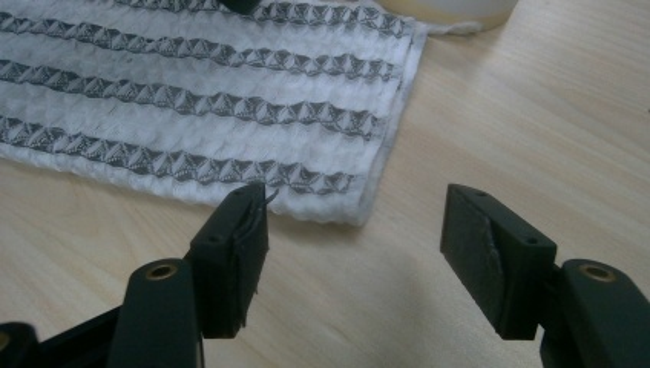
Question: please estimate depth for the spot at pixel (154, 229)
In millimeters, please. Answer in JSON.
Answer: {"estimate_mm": 138}

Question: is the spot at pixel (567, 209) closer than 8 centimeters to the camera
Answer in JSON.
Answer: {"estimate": false}

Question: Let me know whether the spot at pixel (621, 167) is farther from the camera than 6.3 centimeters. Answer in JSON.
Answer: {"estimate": true}

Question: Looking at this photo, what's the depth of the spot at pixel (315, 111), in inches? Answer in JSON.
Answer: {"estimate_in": 6.1}

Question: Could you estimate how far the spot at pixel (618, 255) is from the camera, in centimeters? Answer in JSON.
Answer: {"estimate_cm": 12.7}

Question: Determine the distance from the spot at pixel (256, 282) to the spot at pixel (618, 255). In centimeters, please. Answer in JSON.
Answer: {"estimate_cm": 13.8}

